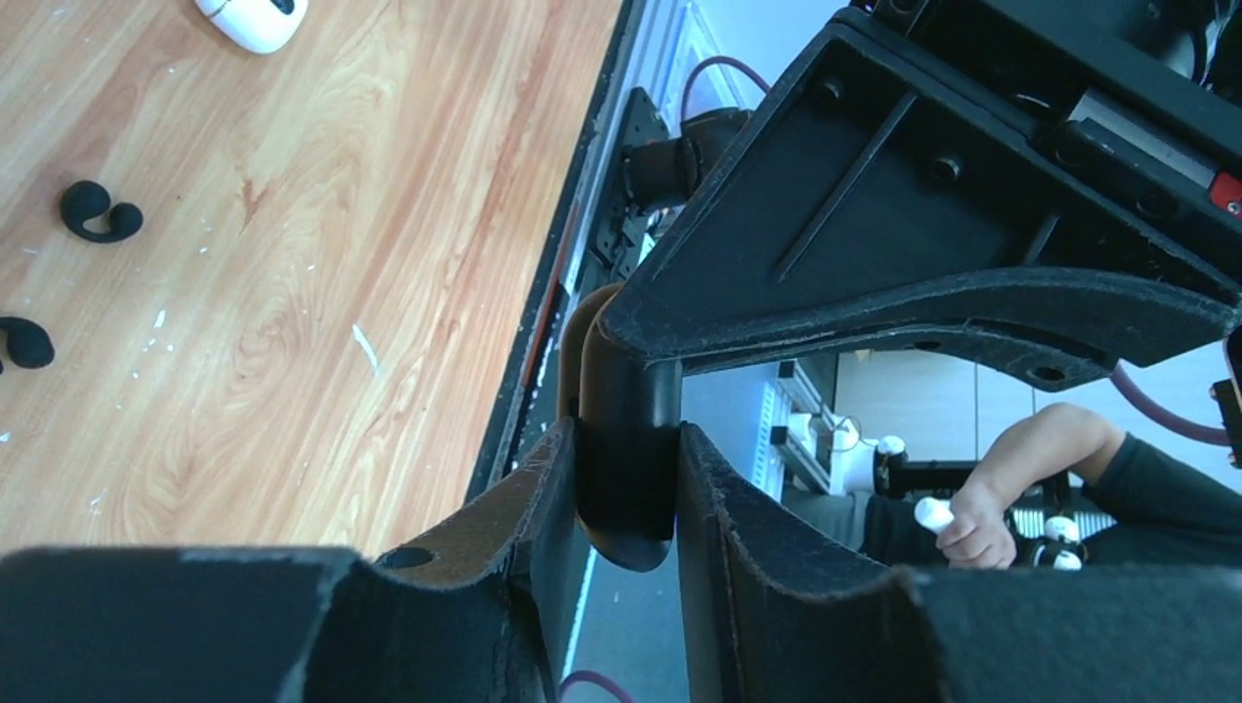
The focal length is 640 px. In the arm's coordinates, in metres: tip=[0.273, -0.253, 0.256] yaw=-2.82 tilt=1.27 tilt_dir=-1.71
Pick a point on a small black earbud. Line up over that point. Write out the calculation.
Small black earbud: pixel (84, 201)
Where the gripper would land: (176, 431)
Offset right in the image ≈ -0.046 m
Offset up in the image ≈ 0.091 m
Image right, in the arm's axes = (cos(yaw), sin(yaw)) = (cos(-2.82), sin(-2.82)) = (-0.949, -0.316)
Image up, in the arm's axes = (-sin(yaw), cos(yaw)) = (0.316, -0.949)
Move = offset right × image right + offset up × image up = -0.046 × (-0.949, -0.316) + 0.091 × (0.316, -0.949) = (0.072, -0.072) m
Goal = tip + move = (0.273, -0.253) + (0.072, -0.072) = (0.345, -0.325) m
Distance to move = √(0.072² + (-0.072)²) = 0.102 m
Lined up to begin with (within 0.02 m)? 0.102 ≥ 0.02, so no
